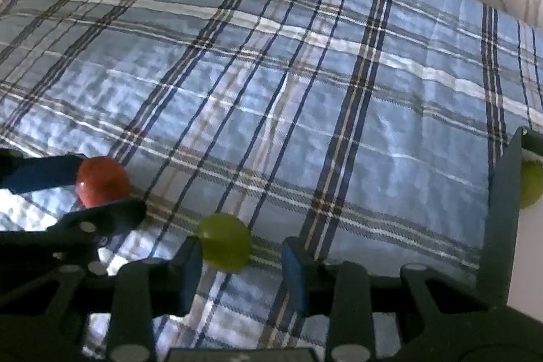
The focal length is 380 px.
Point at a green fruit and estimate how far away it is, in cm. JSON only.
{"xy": [225, 236], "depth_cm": 16.5}
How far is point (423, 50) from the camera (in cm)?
27.3
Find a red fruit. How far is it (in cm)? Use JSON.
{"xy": [104, 182], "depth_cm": 18.6}
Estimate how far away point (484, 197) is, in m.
0.192
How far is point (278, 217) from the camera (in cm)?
19.4
